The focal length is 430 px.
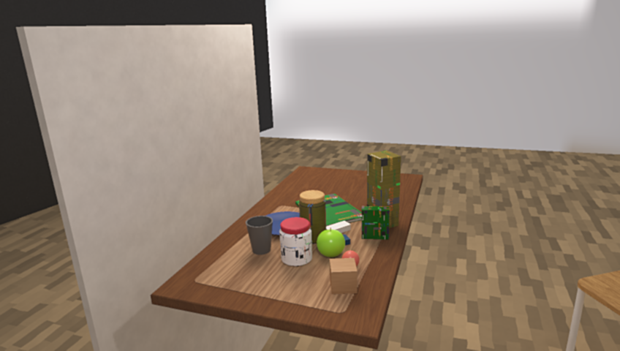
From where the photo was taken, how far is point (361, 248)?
113.5cm

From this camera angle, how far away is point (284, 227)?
1.042m

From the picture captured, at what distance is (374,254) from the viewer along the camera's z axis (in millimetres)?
1111

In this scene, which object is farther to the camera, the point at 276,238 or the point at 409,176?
the point at 409,176

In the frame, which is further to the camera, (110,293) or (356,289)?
(110,293)

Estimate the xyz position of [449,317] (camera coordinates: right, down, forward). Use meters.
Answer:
(0.725, 0.740, 2.245)

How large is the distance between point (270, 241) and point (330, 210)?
0.294 metres

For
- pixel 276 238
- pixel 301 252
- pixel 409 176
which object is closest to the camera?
pixel 301 252

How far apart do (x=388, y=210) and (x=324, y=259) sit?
0.218m

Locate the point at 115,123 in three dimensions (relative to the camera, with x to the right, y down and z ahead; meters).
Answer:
(-0.486, -0.129, 1.079)

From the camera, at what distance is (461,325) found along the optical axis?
7.157ft

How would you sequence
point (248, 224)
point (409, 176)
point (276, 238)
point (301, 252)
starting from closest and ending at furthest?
1. point (301, 252)
2. point (248, 224)
3. point (276, 238)
4. point (409, 176)

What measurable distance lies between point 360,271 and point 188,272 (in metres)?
0.421

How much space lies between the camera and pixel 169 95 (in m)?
1.269

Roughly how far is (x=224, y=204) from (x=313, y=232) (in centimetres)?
57.9

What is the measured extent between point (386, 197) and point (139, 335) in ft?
2.626

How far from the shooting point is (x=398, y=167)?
119.7cm

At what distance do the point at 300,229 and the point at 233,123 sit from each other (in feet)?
2.453

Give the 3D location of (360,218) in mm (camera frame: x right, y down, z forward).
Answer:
(154, 129, 1303)

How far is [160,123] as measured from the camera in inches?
48.85

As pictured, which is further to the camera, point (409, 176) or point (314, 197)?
point (409, 176)

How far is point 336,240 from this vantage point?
1.069 meters

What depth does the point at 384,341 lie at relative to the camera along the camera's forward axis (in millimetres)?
2095
